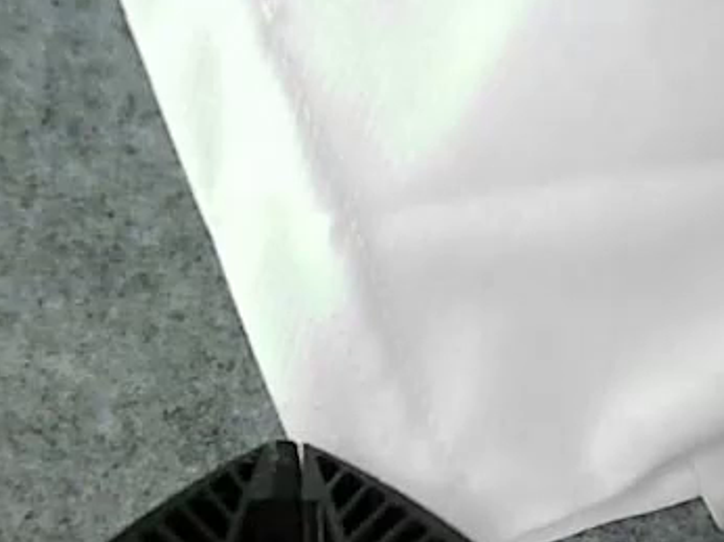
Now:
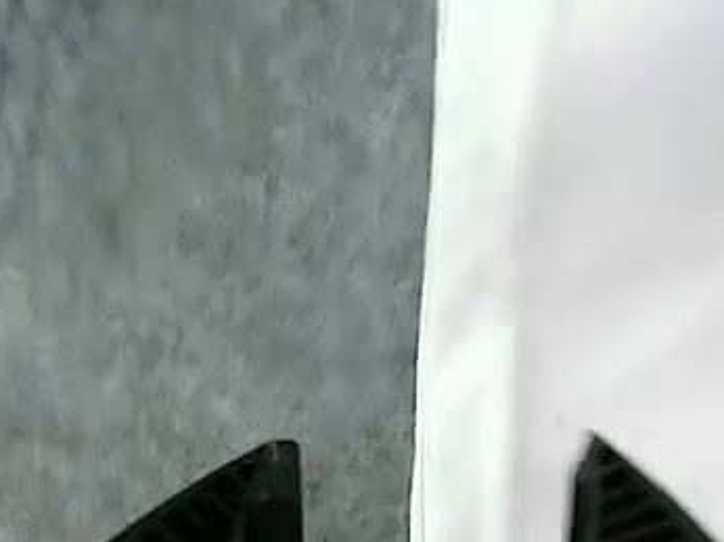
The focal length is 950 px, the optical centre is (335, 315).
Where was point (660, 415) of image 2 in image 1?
[597, 170]
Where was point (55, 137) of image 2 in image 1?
out of view
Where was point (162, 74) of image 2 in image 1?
out of view
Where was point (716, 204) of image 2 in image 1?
out of view
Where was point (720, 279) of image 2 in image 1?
out of view
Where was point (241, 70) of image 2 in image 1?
out of view
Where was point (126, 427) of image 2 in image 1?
out of view
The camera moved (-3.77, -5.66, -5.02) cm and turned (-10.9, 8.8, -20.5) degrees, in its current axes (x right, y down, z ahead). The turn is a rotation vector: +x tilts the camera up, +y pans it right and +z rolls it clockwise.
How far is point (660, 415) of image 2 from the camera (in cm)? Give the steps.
Match in image 1: (597, 170)
Lens distortion: small
Corrected for the turn = (597, 170) rotated by (10.9, -8.8, 20.5) degrees = (521, 67)
Disparity in y = 67 − 415 = -348 px
Pixels from centre = 67 − 315 = -248 px
Depth = (focal length × move down − pixels from centre × move ahead) ÷ disparity = (950 × (-5.66) − (-248) × (-5.02)) ÷ (-348) = (-5377 − 1244.96) ÷ (-348) = -6621.96 ÷ (-348) = 19.0 cm
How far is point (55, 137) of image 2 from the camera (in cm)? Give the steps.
Match in image 1: out of view, so can't triangulate
Estimated depth ≈ 16.8 cm
